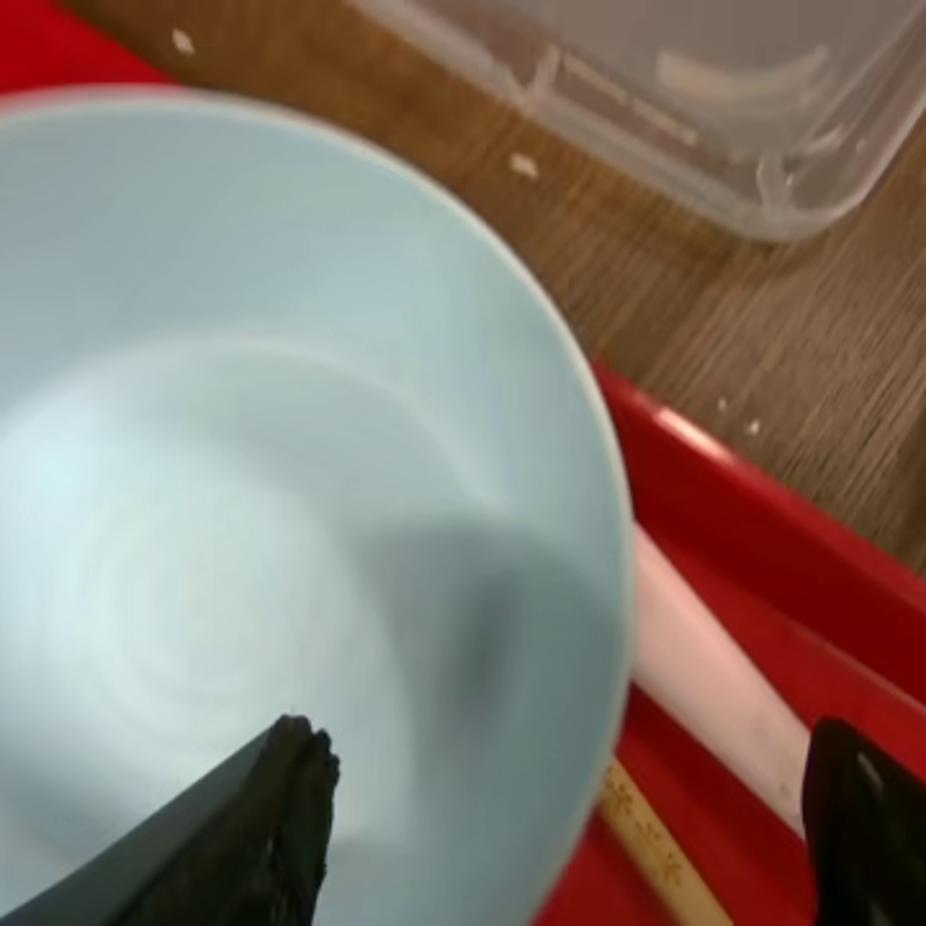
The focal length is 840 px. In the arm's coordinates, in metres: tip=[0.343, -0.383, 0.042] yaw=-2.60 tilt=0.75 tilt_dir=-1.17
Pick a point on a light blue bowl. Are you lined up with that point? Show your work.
Light blue bowl: at (189, 484)
Going straight down, the gripper lands at: (524, 742)
Error right in the picture ≈ -0.058 m
Error up in the picture ≈ 0.041 m
Picture right, in the arm's axes = (cos(yaw), sin(yaw)) = (cos(-2.60), sin(-2.60)) = (-0.857, -0.516)
Picture up, in the arm's axes = (-sin(yaw), cos(yaw)) = (0.516, -0.857)
Move = error right × picture right + error up × picture up = -0.058 × (-0.857, -0.516) + 0.041 × (0.516, -0.857) = (0.071, -0.005) m
Target = tip + move = (0.343, -0.383) + (0.071, -0.005) = (0.414, -0.388) m
Length of the move = √(0.071² + (-0.005)²) = 0.071 m
Lined up (within 0.02 m)? 0.071 ≥ 0.02, so no
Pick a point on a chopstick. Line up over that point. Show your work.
Chopstick: at (628, 814)
Going straight down, the gripper lands at: (524, 742)
Error right in the picture ≈ 0.016 m
Error up in the picture ≈ -0.011 m
Picture right, in the arm's axes = (cos(yaw), sin(yaw)) = (cos(-2.60), sin(-2.60)) = (-0.857, -0.516)
Picture up, in the arm's axes = (-sin(yaw), cos(yaw)) = (0.516, -0.857)
Move = error right × picture right + error up × picture up = 0.016 × (-0.857, -0.516) + (-0.011) × (0.516, -0.857) = (-0.019, 0.001) m
Target = tip + move = (0.343, -0.383) + (-0.019, 0.001) = (0.324, -0.382) m
Length of the move = √((-0.019)² + 0.001²) = 0.019 m
Lined up before moving (within 0.02 m)? 0.019 < 0.02, so yes
